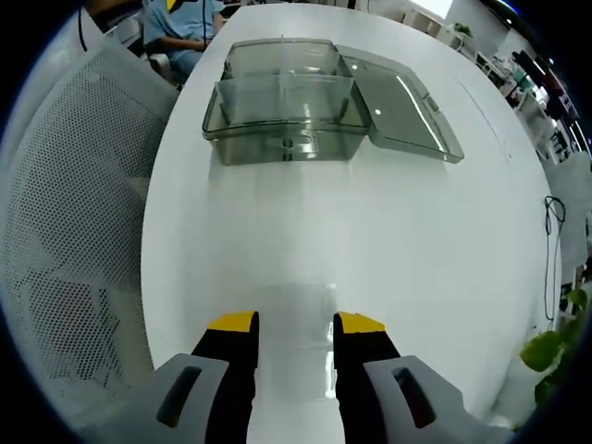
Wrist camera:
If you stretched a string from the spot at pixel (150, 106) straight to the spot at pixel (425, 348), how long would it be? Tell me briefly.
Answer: 15.4 in
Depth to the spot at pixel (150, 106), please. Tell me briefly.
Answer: Close to 6.2 in.
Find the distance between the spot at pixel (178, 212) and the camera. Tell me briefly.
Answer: 5.6 in from the camera.
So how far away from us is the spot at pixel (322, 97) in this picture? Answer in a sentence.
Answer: It's roughly 5.5 in from the lens.
